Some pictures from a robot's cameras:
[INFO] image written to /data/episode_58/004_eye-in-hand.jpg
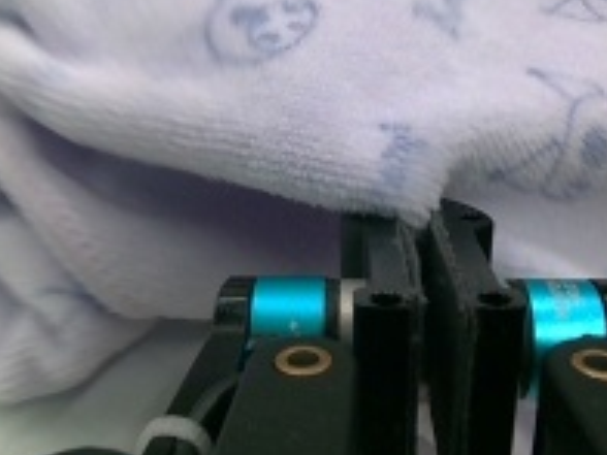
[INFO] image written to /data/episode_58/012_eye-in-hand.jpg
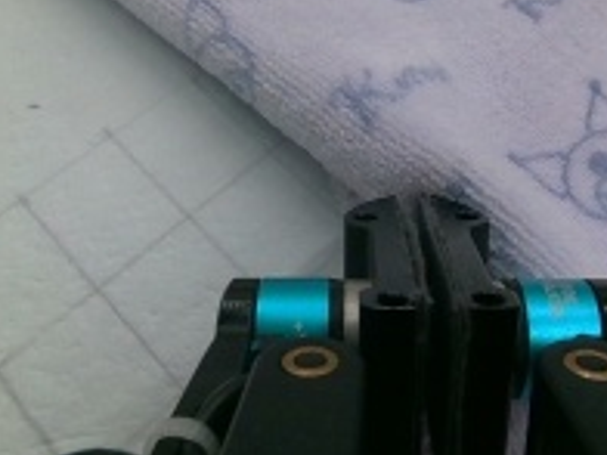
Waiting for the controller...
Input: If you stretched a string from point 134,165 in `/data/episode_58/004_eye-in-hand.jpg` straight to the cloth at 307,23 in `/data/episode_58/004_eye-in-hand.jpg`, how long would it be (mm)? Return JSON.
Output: {"estimate_mm": 40}
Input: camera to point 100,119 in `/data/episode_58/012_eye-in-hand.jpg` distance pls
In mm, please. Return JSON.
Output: {"estimate_mm": 133}
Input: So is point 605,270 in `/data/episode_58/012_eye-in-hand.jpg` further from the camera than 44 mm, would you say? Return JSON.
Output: {"estimate": true}
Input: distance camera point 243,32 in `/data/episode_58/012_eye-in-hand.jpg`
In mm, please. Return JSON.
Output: {"estimate_mm": 116}
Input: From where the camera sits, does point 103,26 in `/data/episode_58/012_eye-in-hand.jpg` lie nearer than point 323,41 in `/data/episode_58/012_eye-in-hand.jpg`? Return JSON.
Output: {"estimate": false}
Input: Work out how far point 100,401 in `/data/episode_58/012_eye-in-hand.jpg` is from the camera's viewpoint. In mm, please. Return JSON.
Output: {"estimate_mm": 108}
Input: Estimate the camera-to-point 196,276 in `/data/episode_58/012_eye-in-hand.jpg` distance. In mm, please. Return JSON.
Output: {"estimate_mm": 117}
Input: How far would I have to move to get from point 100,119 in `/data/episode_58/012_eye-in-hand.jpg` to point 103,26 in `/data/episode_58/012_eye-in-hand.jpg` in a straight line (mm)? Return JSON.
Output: {"estimate_mm": 24}
